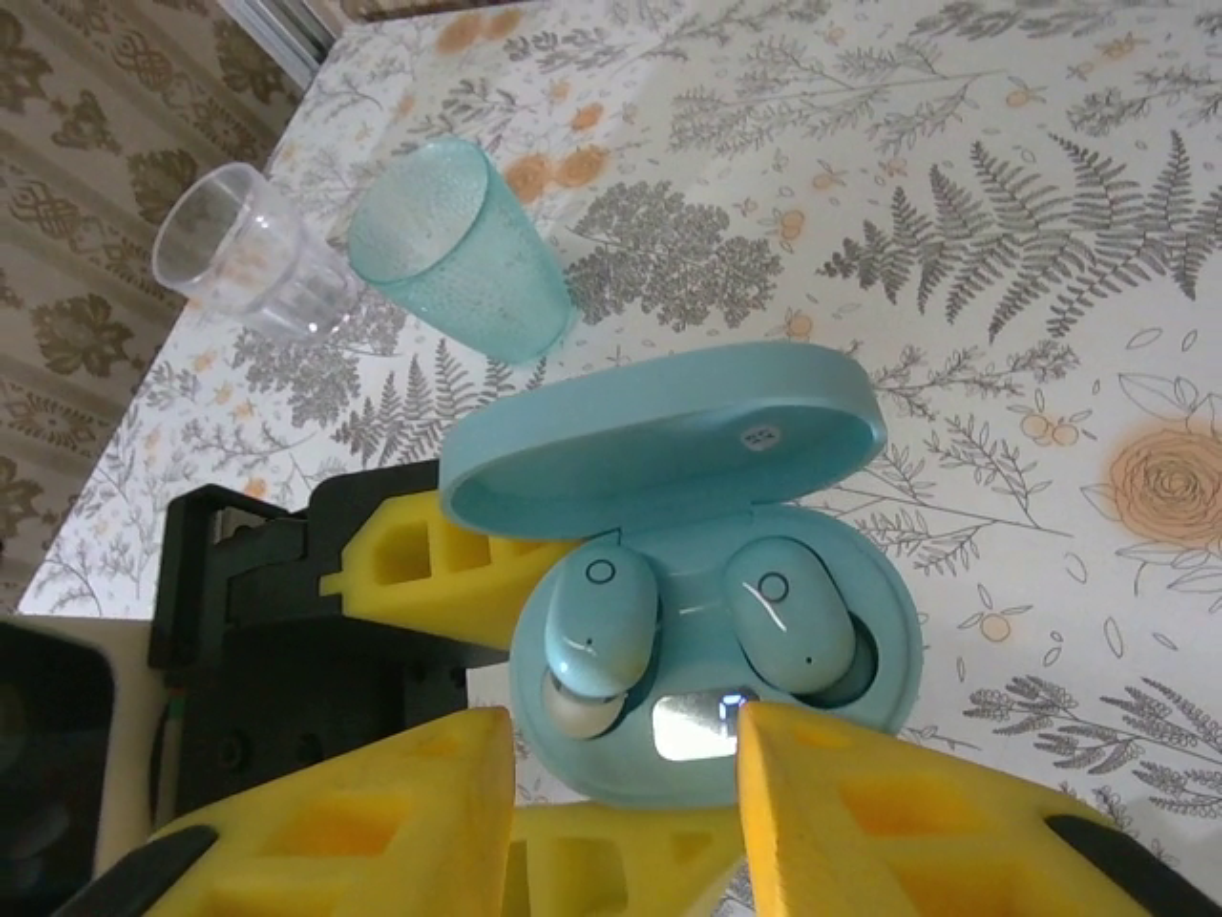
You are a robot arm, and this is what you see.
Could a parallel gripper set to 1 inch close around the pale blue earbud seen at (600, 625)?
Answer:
yes
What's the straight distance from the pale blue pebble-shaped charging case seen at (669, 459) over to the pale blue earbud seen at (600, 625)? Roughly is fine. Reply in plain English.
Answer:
The estimated distance from the pale blue earbud seen at (600, 625) to the pale blue pebble-shaped charging case seen at (669, 459) is 1 inch.
